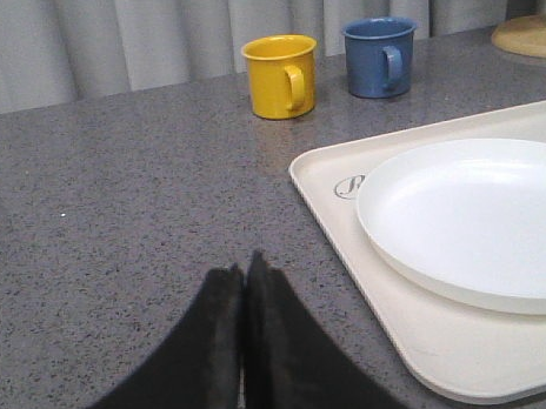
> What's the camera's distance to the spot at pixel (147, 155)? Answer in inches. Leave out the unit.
21.8
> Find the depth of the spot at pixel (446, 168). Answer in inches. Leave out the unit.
18.0
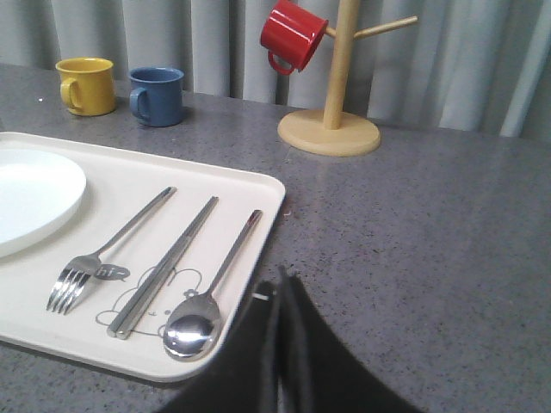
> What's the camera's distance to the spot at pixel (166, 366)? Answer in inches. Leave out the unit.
10.7
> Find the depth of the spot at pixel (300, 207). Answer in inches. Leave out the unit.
17.6
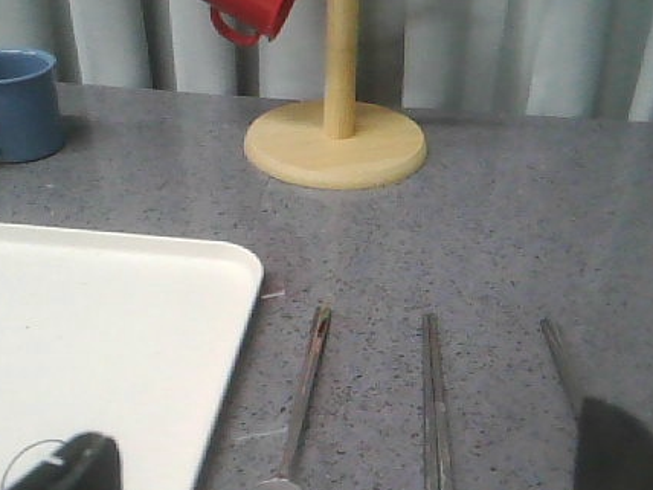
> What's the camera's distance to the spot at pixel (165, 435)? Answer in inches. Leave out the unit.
13.8
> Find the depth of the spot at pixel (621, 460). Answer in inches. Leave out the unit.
3.9
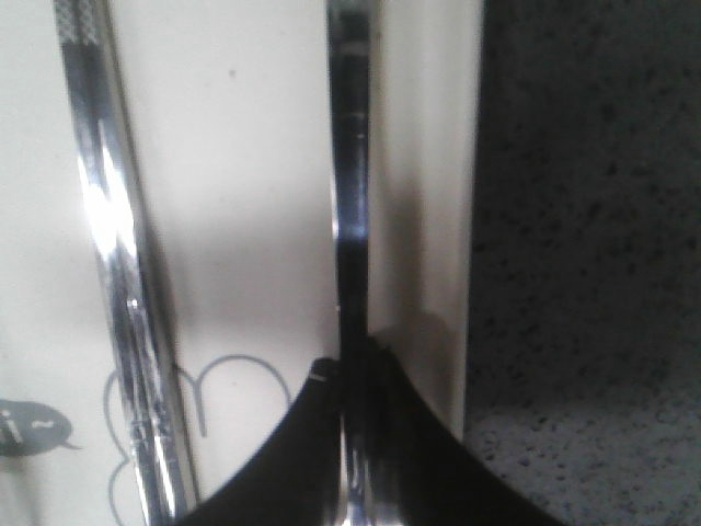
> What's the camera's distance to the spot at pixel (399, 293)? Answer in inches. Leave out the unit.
4.7
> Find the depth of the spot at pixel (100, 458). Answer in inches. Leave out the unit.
5.5
